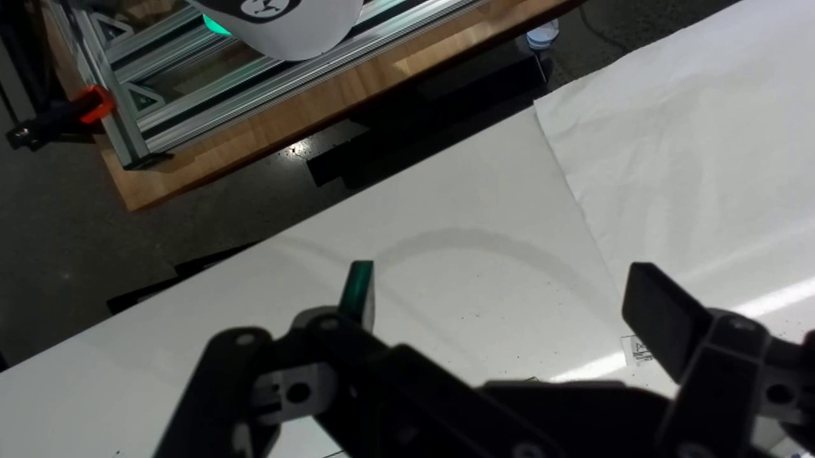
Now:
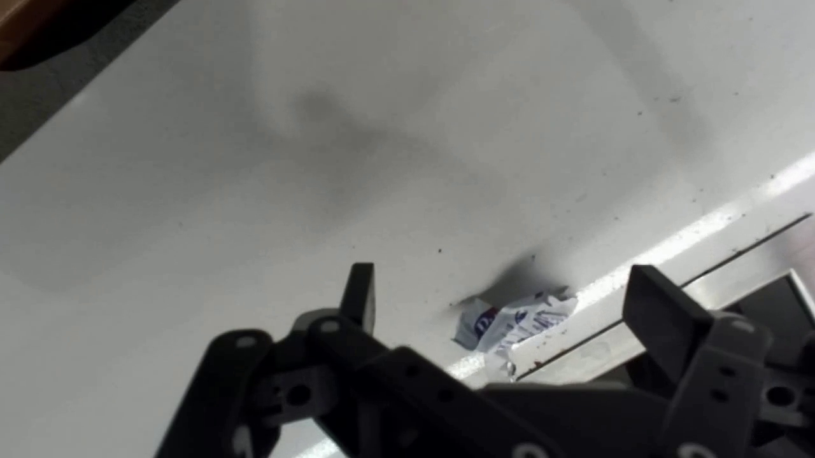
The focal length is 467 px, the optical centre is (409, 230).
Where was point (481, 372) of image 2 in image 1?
hidden
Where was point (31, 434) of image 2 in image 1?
[155, 415]
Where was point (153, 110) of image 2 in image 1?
[255, 276]
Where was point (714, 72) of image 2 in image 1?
[494, 307]
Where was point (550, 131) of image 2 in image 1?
[424, 318]
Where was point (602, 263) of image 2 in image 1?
hidden
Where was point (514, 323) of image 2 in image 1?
hidden
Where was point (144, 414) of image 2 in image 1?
hidden
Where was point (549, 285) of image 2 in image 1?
hidden
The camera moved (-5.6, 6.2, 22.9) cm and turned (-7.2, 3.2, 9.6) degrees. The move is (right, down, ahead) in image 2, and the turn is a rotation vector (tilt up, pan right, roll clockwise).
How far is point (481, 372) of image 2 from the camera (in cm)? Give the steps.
In image 1: hidden, so can't triangulate
Depth ~ 20.6 cm
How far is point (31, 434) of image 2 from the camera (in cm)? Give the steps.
In image 1: (155, 415)
Lens distortion: small
Without the rotation = (155, 415) rotated by (7.2, -3.2, -9.6) degrees = (163, 395)
Shift in x = 163 - 31 = 132 px
Pixels from centre = 163 - 409 = -246 px
Depth = (focal length * move right - pixels from centre * move ahead) / shift = (467 * (-5.6) - (-246) * 22.9) / 132 = (-2615.2 - (-5633.4)) / 132 = 3018.2 / 132 = 22.9 cm
